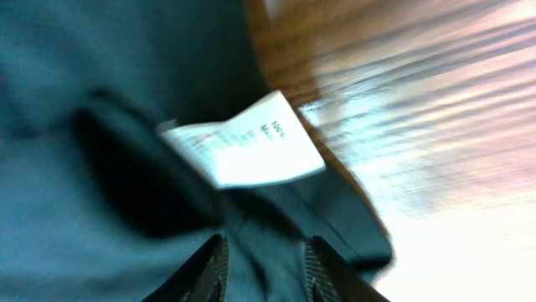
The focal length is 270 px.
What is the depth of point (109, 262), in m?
0.119
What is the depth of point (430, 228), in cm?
11.1
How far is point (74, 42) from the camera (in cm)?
6.5
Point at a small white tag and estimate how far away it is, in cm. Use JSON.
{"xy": [252, 150], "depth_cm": 8.4}
